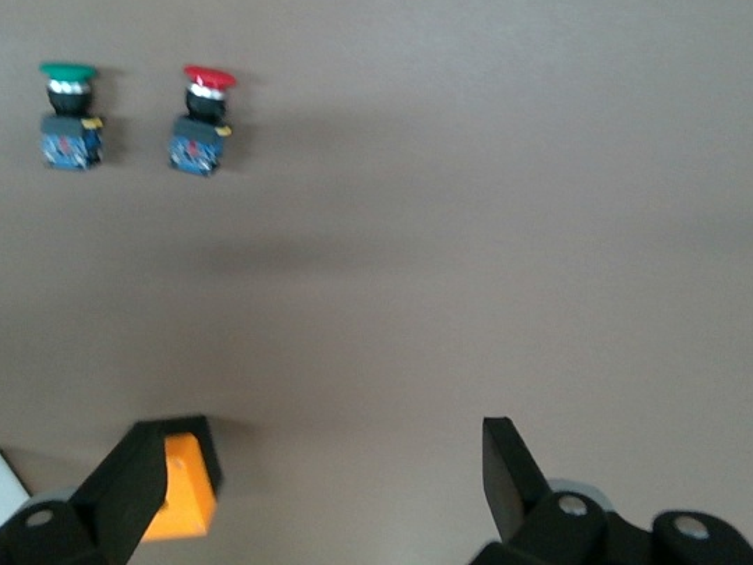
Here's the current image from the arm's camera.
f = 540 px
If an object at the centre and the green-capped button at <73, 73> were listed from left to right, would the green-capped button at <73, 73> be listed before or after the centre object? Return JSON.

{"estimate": "before"}

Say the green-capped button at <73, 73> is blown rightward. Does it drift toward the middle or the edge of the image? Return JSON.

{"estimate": "the middle"}

